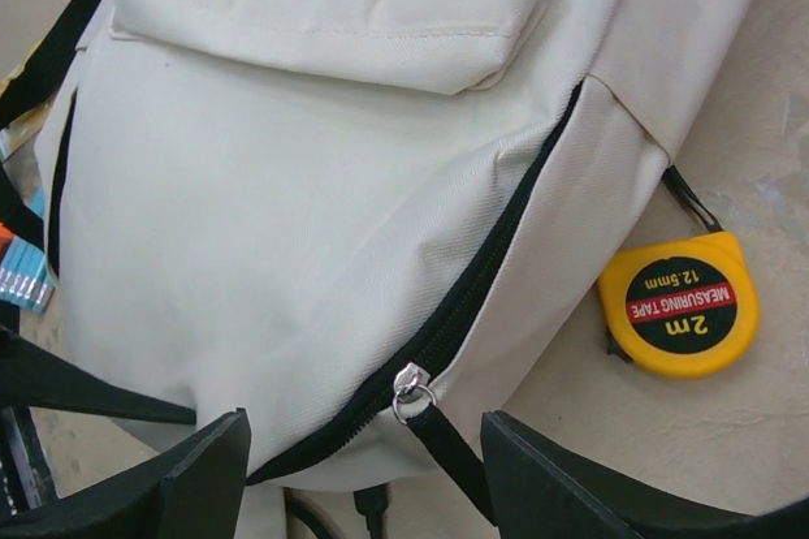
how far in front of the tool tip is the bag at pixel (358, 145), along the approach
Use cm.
The bag at pixel (358, 145) is 10.9 centimetres ahead.
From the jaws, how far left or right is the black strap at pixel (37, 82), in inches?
9.6 inches to the left, roughly.
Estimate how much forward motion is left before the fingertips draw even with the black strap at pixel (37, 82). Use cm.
It's 32.4 centimetres.
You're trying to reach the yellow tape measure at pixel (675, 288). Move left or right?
From what I can see, right.
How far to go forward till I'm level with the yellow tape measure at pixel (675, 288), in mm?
79 millimetres.
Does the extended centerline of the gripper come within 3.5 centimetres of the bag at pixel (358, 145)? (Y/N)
Y.
